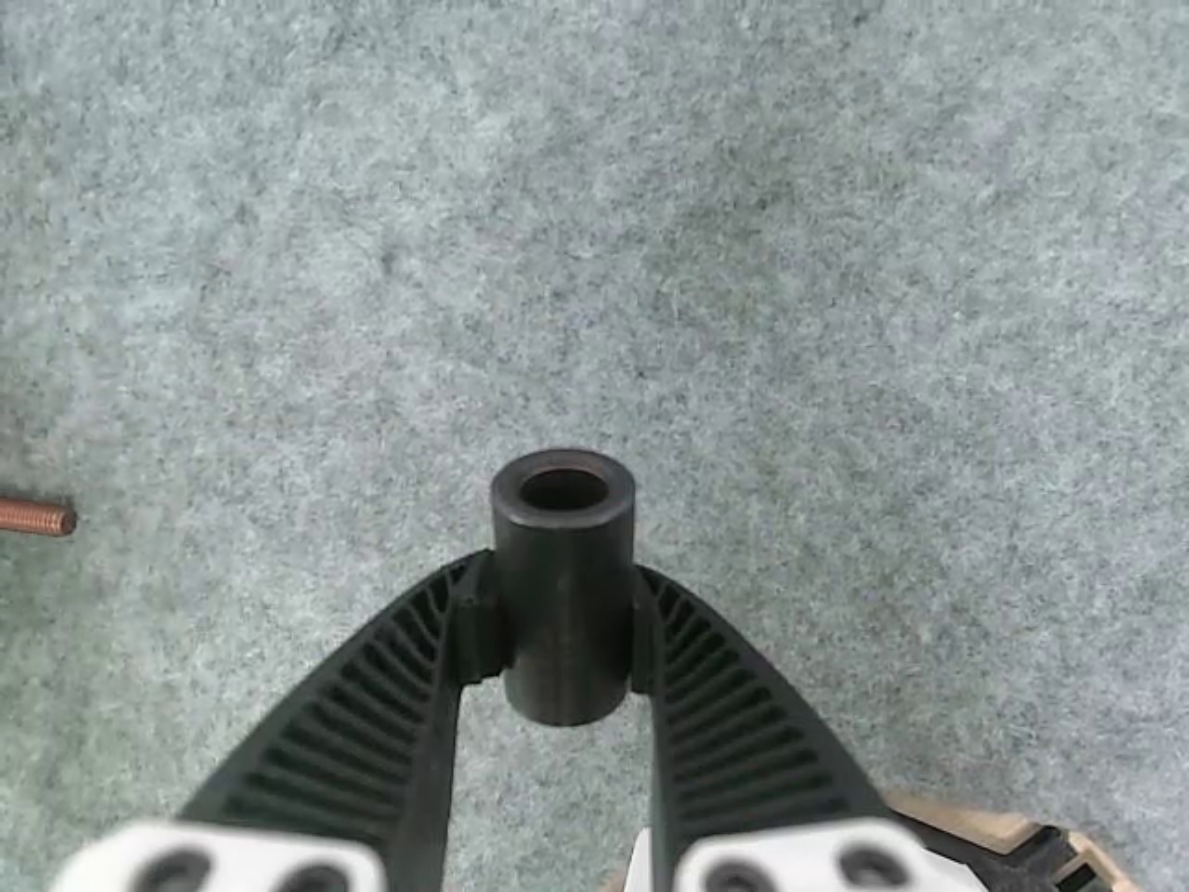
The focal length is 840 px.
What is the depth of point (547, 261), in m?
0.241
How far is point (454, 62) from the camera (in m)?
0.246
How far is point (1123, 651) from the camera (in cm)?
21.3
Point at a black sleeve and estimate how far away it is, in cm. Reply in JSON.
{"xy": [563, 558], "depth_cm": 11.3}
